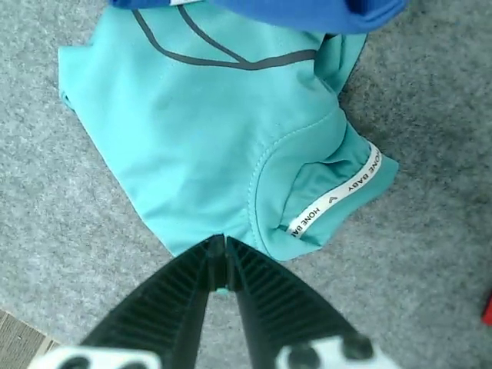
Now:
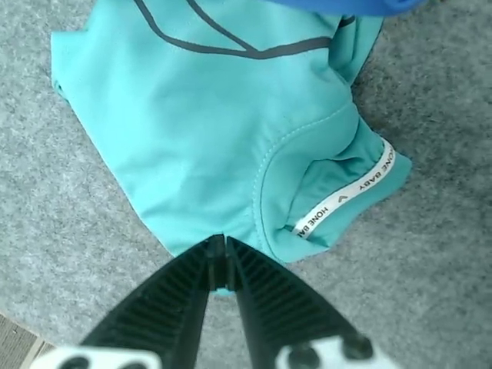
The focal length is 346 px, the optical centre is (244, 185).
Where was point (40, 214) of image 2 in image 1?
[47, 218]
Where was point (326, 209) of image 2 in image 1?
[318, 209]
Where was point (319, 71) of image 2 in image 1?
[306, 80]
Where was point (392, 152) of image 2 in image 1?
[378, 155]
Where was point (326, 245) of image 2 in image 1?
[318, 244]
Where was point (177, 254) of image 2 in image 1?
[177, 254]
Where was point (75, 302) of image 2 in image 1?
[81, 301]
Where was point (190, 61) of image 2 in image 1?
[187, 73]
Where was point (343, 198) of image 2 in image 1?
[333, 199]
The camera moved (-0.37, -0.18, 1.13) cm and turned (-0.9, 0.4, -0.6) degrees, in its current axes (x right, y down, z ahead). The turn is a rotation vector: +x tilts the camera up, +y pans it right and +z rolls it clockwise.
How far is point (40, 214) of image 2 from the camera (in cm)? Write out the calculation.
In image 1: (47, 218)
Lens distortion: small
Without the rotation = (47, 218) rotated by (0.9, -0.4, 0.6) degrees = (44, 211)
Disparity in x = 44 − 40 = 4 px, too small to triangulate
Depth ≈ 21.8 cm
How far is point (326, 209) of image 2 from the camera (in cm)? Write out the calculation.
In image 1: (318, 209)
Lens distortion: small
Without the rotation = (318, 209) rotated by (0.9, -0.4, 0.6) degrees = (315, 204)
Disparity in x = 315 − 326 = -11 px
Pixels from centre = 315 − 244 = 71 px
Depth = (focal length × move right − pixels from centre × move ahead) / disparity = (346 × (-0.37) − 71 × 1.13) / (-11) = (-128.02 − 80.23) / (-11) = -208.25 / (-11) = 18.9 cm
